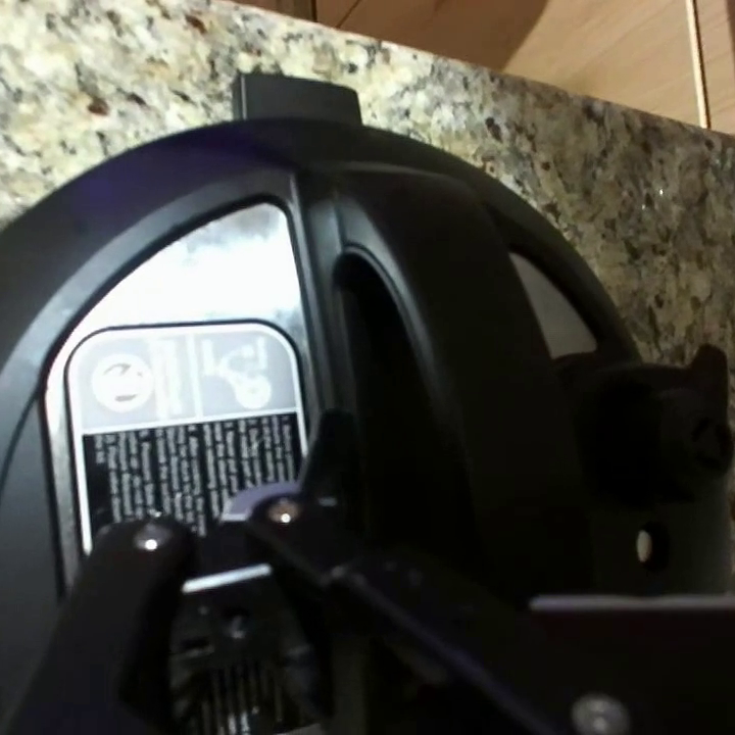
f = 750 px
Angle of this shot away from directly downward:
28 deg
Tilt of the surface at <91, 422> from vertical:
79 deg
